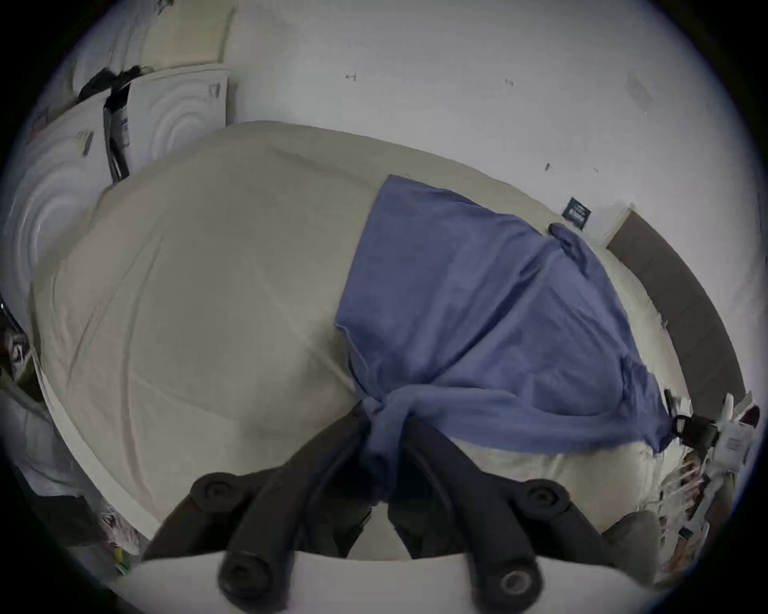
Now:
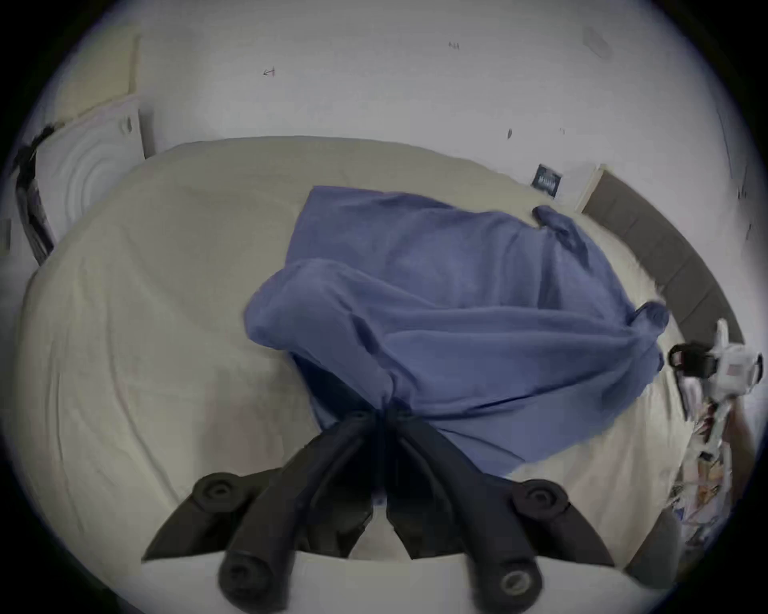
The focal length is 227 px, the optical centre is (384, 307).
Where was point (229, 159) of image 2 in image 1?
[316, 141]
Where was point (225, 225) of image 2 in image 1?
[331, 180]
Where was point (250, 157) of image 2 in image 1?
[333, 144]
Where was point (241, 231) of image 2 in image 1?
[343, 185]
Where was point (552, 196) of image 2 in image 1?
[579, 228]
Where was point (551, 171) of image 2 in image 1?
[582, 205]
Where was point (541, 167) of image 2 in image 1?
[573, 200]
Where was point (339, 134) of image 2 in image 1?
[401, 141]
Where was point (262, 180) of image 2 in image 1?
[350, 161]
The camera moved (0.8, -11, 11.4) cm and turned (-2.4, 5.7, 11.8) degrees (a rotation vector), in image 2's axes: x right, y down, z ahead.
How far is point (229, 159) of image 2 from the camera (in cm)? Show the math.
Same point in image 1: (316, 141)
Lens distortion: too large to triangulate
Estimated depth ≈ 35.8 cm
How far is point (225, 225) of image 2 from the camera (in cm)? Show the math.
Same point in image 1: (331, 180)
Lens distortion: too large to triangulate
Estimated depth ≈ 19.6 cm
